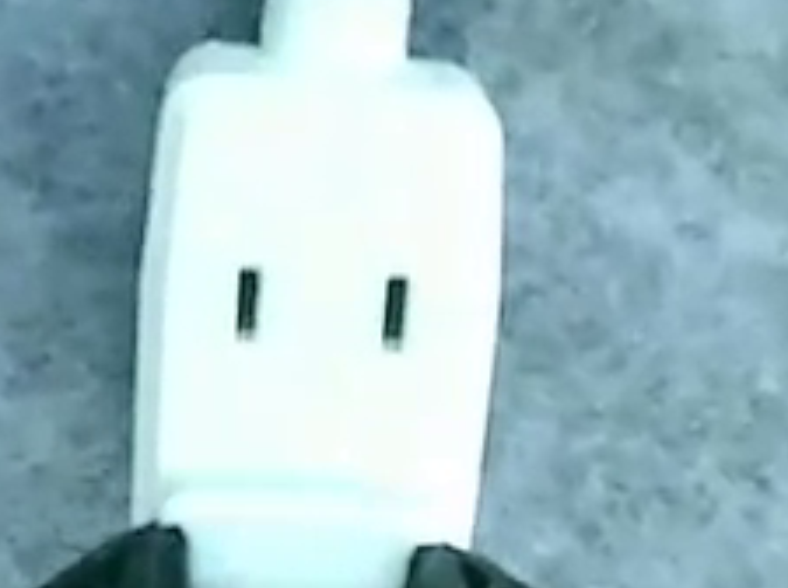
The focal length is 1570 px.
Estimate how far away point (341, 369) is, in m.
0.128
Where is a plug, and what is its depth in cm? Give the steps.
Pixel: (316, 316)
Opposite edges: (138, 397), (483, 426)
Size in the image = √((483 - 138)² + (426 - 397)²) = 346 px
True size ≈ 2.8 cm
Depth = focal length · true size / size in the image = 1570 · 2.8 / 346 = 12.7 cm
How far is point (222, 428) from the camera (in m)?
0.129
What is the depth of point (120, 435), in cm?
14.9
